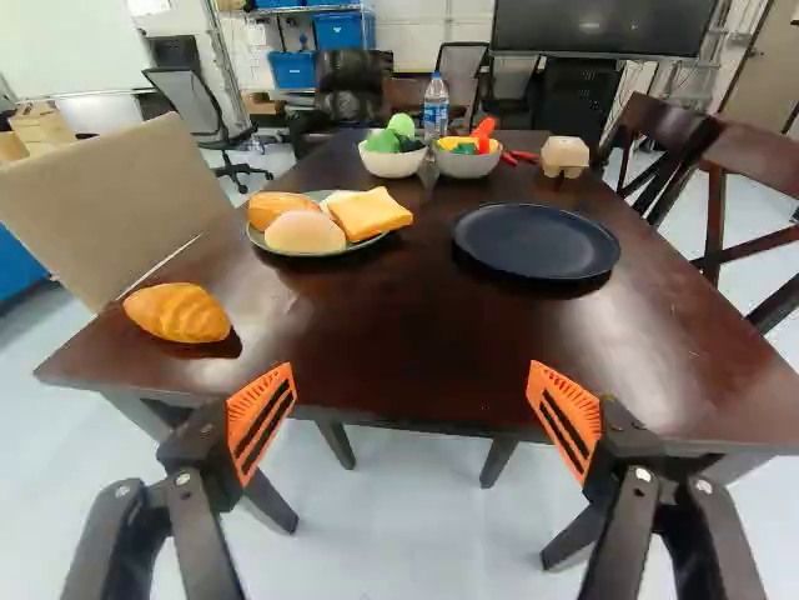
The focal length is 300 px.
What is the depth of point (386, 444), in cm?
95.3
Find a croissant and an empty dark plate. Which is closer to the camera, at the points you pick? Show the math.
Croissant: pixel (177, 314), depth ≈ 31.1 cm
Empty dark plate: pixel (537, 241), depth ≈ 48.5 cm
Comparison: 31.1 < 48.5
Answer: croissant
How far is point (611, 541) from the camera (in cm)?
8.5
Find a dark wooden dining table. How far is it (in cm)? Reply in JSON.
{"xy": [376, 338], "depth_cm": 33.3}
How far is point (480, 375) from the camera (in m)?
0.294
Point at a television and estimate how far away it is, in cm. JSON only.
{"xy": [599, 24], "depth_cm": 241.1}
